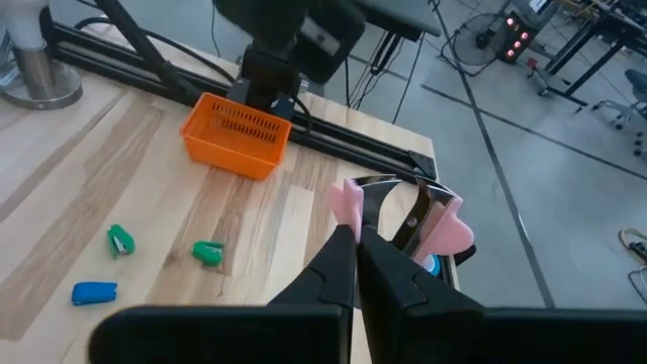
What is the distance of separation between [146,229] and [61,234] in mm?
88

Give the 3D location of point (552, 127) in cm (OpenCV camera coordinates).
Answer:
(246.6, -60.5, 350.2)

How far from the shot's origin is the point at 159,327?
3.5 cm

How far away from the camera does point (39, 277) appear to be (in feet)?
1.144

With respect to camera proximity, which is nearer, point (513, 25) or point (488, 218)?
point (488, 218)

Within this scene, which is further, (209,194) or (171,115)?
(171,115)

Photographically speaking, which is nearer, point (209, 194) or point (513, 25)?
point (209, 194)

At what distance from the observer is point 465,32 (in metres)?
3.763

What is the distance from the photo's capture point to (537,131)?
130.38 inches

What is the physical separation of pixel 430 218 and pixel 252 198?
42.2 cm

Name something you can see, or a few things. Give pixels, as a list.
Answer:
- pink-handled metal staple remover (408, 220)

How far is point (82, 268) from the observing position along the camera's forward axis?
1.208 ft

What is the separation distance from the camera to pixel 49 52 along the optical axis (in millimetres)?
464

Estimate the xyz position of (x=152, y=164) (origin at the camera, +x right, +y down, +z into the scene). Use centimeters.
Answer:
(-25.5, -3.0, 48.6)

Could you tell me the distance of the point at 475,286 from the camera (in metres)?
1.737

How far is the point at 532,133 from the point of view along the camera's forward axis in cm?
325.9

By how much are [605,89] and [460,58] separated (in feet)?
8.760

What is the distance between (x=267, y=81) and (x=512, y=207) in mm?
2310
